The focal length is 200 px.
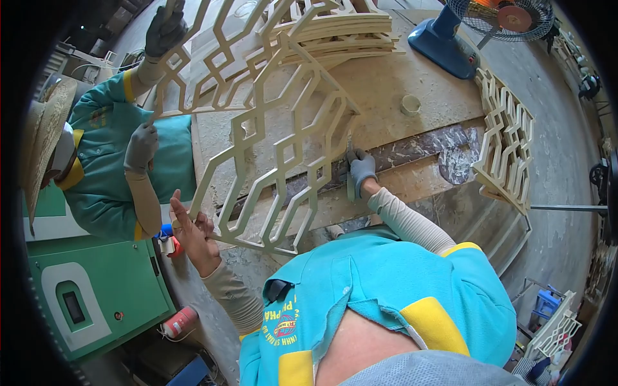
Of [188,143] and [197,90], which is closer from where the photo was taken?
[197,90]

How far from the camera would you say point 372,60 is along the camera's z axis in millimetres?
524

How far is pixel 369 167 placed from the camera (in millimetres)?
443

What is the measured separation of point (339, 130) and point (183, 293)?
215.5 cm

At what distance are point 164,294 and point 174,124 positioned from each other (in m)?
1.668

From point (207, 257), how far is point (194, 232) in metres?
0.046

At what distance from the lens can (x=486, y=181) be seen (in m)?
0.434

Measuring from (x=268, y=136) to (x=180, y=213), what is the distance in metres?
0.381

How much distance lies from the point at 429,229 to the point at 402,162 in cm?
22.1

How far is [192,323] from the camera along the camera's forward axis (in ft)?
4.443

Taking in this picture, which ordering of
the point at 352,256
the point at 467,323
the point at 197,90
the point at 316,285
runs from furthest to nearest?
1. the point at 197,90
2. the point at 352,256
3. the point at 316,285
4. the point at 467,323

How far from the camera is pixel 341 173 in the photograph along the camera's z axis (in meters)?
0.519

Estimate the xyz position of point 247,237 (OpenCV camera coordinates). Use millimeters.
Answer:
(-224, 128, 566)

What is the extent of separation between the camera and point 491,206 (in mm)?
1170

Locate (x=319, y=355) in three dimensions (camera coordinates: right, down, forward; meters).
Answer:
(-0.002, 0.160, 0.151)

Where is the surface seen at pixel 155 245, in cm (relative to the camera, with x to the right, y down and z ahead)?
(-161.1, 48.0, 138.0)

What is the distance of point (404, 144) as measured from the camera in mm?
526

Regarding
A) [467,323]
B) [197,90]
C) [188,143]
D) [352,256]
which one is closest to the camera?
[467,323]

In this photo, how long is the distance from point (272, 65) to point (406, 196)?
1.497 ft

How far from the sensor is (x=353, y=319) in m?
0.188

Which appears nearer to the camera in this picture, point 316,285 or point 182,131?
point 316,285

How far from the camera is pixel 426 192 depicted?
1.649ft

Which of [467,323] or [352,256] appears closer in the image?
[467,323]
